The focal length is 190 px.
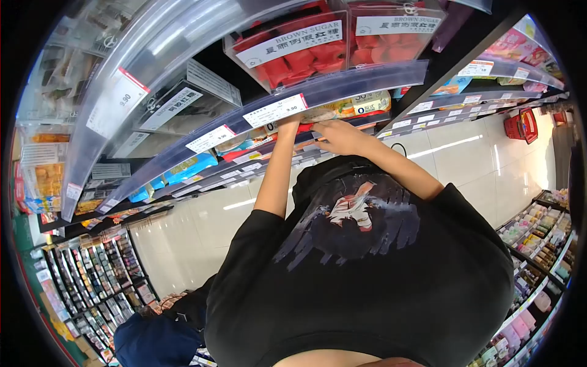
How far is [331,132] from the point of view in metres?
0.42

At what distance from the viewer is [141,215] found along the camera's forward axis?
127.2cm

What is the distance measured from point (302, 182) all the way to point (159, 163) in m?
0.38

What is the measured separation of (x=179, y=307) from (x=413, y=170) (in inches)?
44.05

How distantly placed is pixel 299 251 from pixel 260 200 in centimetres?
19.9

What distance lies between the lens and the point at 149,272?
6.664ft

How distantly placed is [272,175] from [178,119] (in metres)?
0.24

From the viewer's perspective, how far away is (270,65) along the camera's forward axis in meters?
0.17

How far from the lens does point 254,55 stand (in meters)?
0.14

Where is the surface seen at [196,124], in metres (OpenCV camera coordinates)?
(-0.155, -0.097, 0.253)

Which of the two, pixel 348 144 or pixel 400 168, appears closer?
pixel 400 168

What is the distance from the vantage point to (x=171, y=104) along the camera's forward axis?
6.48 inches

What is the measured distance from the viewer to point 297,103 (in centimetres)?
26.3

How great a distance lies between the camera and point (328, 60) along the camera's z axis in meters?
0.19

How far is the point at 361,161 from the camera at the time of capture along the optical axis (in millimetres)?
436

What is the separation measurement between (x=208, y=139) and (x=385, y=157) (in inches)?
13.93

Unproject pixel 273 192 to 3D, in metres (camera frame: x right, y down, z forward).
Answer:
(-0.049, 0.013, 0.418)

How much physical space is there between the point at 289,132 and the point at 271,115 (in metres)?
0.13

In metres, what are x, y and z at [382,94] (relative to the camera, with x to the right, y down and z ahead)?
(0.204, -0.218, 0.370)
